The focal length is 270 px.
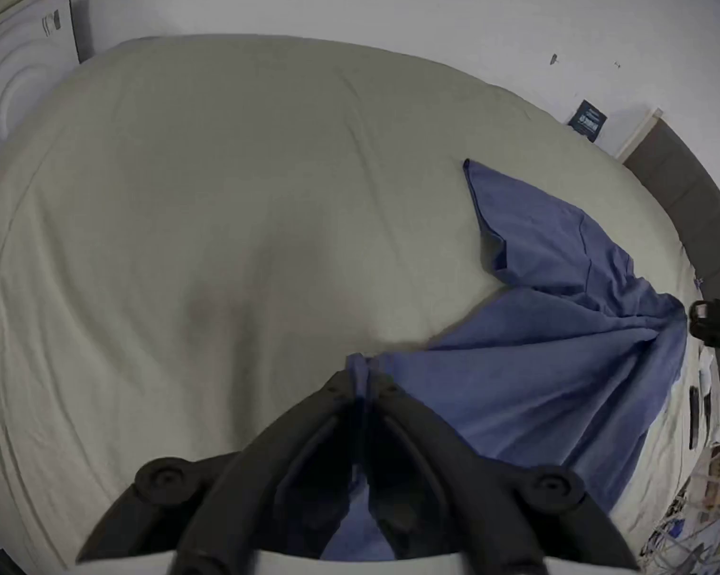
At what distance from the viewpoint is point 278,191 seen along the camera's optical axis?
21.0 centimetres

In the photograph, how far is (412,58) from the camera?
535 mm

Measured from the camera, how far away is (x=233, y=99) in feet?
0.867

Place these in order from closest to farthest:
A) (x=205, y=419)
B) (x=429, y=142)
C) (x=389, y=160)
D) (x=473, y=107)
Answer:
(x=205, y=419), (x=389, y=160), (x=429, y=142), (x=473, y=107)

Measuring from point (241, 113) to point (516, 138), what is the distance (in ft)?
1.514

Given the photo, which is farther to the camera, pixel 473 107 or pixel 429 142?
pixel 473 107

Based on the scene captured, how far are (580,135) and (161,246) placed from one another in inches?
46.95

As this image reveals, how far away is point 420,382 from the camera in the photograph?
0.538ft

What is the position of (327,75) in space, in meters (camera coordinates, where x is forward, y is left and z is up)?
(0.347, 0.055, 0.345)

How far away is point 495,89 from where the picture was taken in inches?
22.27

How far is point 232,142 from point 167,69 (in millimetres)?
333

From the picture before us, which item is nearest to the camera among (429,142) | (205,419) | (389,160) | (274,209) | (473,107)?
(205,419)

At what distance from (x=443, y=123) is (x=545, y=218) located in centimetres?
20.7

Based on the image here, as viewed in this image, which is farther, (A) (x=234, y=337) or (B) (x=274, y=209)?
(B) (x=274, y=209)

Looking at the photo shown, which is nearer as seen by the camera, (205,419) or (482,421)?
(205,419)

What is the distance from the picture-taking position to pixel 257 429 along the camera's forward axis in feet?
0.442

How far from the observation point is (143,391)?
124 millimetres

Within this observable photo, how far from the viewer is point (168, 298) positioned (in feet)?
0.500

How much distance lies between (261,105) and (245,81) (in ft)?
0.320

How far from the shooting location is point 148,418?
11.9 cm

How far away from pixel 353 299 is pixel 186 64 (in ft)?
1.755

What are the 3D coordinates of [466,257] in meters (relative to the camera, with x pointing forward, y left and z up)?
(0.223, -0.093, 0.025)

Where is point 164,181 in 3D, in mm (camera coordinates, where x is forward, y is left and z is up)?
(189, 178, 91)
